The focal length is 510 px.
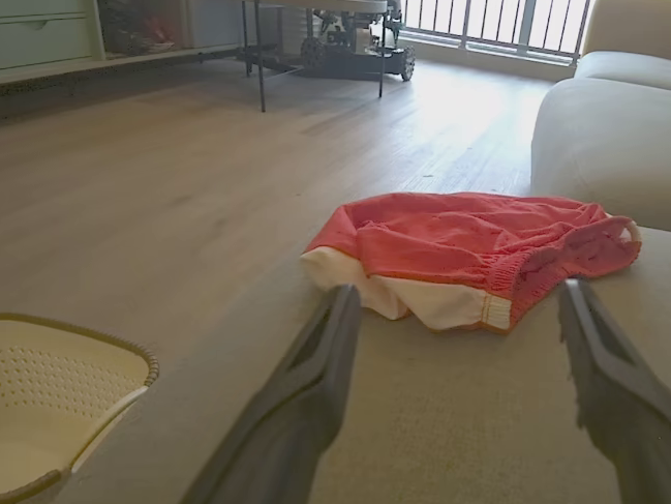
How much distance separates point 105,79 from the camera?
264.0 cm

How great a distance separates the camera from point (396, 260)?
332 mm

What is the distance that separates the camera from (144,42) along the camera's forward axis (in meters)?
2.405

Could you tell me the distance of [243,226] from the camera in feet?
4.450

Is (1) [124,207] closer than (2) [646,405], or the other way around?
(2) [646,405]

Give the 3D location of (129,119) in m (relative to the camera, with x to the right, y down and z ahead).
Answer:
(-0.752, -0.498, 2.107)

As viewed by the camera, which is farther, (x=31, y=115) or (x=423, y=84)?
(x=423, y=84)

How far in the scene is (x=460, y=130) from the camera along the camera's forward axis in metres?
2.201

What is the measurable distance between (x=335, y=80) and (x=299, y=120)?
0.893m

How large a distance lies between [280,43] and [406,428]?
132.13 inches

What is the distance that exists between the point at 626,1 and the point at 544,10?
4.089 ft

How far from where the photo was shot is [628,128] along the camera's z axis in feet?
3.015

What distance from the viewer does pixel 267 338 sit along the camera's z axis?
1.155ft

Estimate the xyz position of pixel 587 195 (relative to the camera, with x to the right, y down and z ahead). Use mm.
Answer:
(377, -87, 704)

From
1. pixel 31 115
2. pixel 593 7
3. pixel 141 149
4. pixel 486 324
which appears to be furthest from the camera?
pixel 593 7

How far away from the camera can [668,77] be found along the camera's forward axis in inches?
66.85

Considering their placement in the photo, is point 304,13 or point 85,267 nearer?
point 85,267

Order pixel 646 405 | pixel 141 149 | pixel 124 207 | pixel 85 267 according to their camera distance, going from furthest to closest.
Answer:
pixel 141 149
pixel 124 207
pixel 85 267
pixel 646 405

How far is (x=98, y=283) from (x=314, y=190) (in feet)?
2.063

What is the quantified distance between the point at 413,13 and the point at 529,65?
43.90 inches

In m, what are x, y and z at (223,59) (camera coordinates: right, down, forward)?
(-0.634, -1.131, 3.184)

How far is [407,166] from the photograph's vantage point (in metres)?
1.772

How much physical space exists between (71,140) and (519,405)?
6.252 ft
